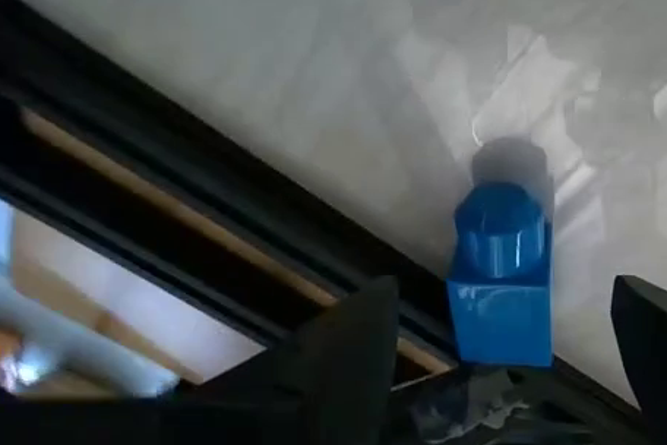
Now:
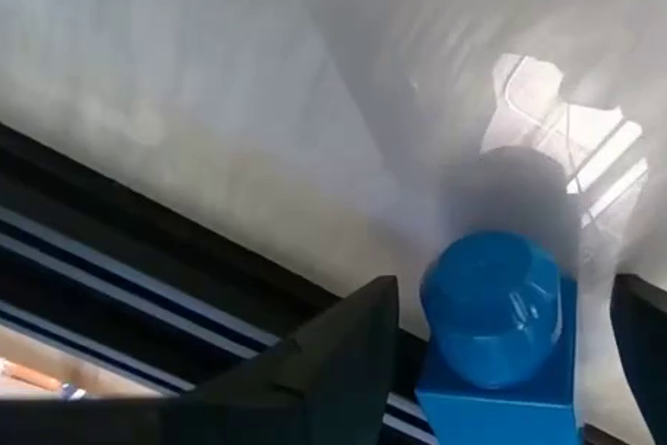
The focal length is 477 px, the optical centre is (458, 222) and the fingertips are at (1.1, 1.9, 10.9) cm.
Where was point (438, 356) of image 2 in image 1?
[463, 256]
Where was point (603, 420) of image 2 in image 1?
[565, 348]
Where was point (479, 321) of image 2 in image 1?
[493, 226]
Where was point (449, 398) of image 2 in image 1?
[470, 286]
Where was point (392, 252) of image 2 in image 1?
[415, 192]
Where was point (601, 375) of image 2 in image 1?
[566, 306]
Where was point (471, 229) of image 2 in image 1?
[483, 181]
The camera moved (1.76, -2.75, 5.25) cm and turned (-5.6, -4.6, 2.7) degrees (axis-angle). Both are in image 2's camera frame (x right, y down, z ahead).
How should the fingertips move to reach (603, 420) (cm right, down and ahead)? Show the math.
Same point in image 1: (565, 348)
Lens distortion: small
With the camera's turn undone = (565, 348) rotated by (5.6, 4.6, -2.7) degrees = (608, 295)
Shift in y = 295 - 420 = -125 px
Pixels from centre = 295 - 222 = 73 px
Depth = (focal length * move down - pixels from centre * move ahead) / shift = (477 * (-2.75) - 73 * 5.25) / (-125) = (-1311.75 - 383.25) / (-125) = -1695 / (-125) = 13.6 cm
Right of the camera = (x - centre x) * depth / focal length = (603 - 458) * 13.6 / 477 = 4.1 cm
Down from the camera = (y - centre y) * depth / focal length = (420 - 222) * 13.6 / 477 = 5.6 cm
From the fingertips = (right, down, depth) - fingertips = (4.1, 5.6, 13.6) - (1.1, 1.9, 10.9) = (3.0, 3.7, 2.7) cm
Between the fingers? no
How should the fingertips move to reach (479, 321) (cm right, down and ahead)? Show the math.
Same point in image 1: (493, 226)
Lens distortion: small
With the camera's turn undone = (493, 226) rotated by (5.6, 4.6, -2.7) degrees = (531, 176)
Shift in y = 176 - 321 = -145 px
Pixels from centre = 176 - 222 = -46 px
Depth = (focal length * move down - pixels from centre * move ahead) / shift = (477 * (-2.75) - (-46) * 5.25) / (-145) = (-1311.75 - (-241.5)) / (-145) = -1070.25 / (-145) = 7.4 cm
Right of the camera = (x - centre x) * depth / focal length = (479 - 458) * 7.4 / 477 = 0.3 cm
Down from the camera = (y - centre y) * depth / focal length = (321 - 222) * 7.4 / 477 = 1.5 cm
From the fingertips = (right, down, depth) - fingertips = (0.3, 1.5, 7.4) - (1.1, 1.9, 10.9) = (-0.8, -0.4, -3.5) cm
Between the fingers? maybe
